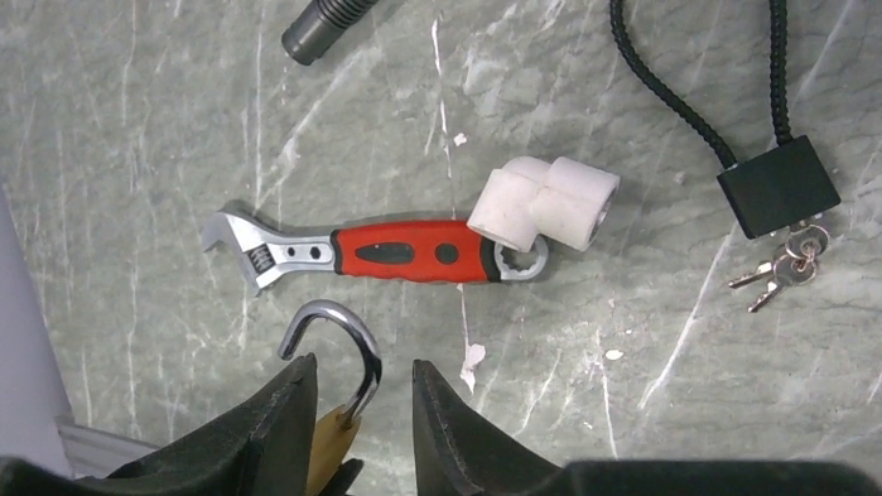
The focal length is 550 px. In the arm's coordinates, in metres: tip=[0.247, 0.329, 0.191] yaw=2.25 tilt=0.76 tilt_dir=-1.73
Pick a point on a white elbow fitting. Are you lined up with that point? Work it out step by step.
White elbow fitting: pixel (545, 198)
Spot straight below the gripper: (550, 246)
Gap right in the picture ≈ 0.003 m
Gap up in the picture ≈ 0.028 m
Picture right, in the arm's axes = (cos(yaw), sin(yaw)) = (cos(2.25), sin(2.25)) = (-0.628, 0.778)
Picture up, in the arm's axes = (-sin(yaw), cos(yaw)) = (-0.778, -0.628)
Move = gap right × picture right + gap up × picture up = 0.003 × (-0.628, 0.778) + 0.028 × (-0.778, -0.628) = (-0.024, -0.015) m
Goal = tip + move = (0.247, 0.329) + (-0.024, -0.015) = (0.223, 0.314) m
Distance to move = √((-0.024)² + (-0.015)²) = 0.028 m
Lined up (within 0.02 m)? 0.028 ≥ 0.02, so no
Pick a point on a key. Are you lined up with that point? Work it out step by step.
Key: pixel (809, 239)
Spot straight below the gripper: (550, 246)
Gap right in the picture ≈ 0.107 m
Gap up in the picture ≈ 0.014 m
Picture right, in the arm's axes = (cos(yaw), sin(yaw)) = (cos(2.25), sin(2.25)) = (-0.628, 0.778)
Picture up, in the arm's axes = (-sin(yaw), cos(yaw)) = (-0.778, -0.628)
Move = gap right × picture right + gap up × picture up = 0.107 × (-0.628, 0.778) + 0.014 × (-0.778, -0.628) = (-0.078, 0.074) m
Goal = tip + move = (0.247, 0.329) + (-0.078, 0.074) = (0.169, 0.403) m
Distance to move = √((-0.078)² + 0.074²) = 0.108 m
Lined up (within 0.02 m)? 0.108 ≥ 0.02, so no
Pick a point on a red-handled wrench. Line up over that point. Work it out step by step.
Red-handled wrench: pixel (419, 251)
Spot straight below the gripper: (550, 246)
Gap right in the picture ≈ -0.073 m
Gap up in the picture ≈ -0.011 m
Picture right, in the arm's axes = (cos(yaw), sin(yaw)) = (cos(2.25), sin(2.25)) = (-0.628, 0.778)
Picture up, in the arm's axes = (-sin(yaw), cos(yaw)) = (-0.778, -0.628)
Move = gap right × picture right + gap up × picture up = -0.073 × (-0.628, 0.778) + (-0.011) × (-0.778, -0.628) = (0.054, -0.050) m
Goal = tip + move = (0.247, 0.329) + (0.054, -0.050) = (0.301, 0.279) m
Distance to move = √(0.054² + (-0.050)²) = 0.074 m
Lined up already (within 0.02 m)? 0.074 ≥ 0.02, so no
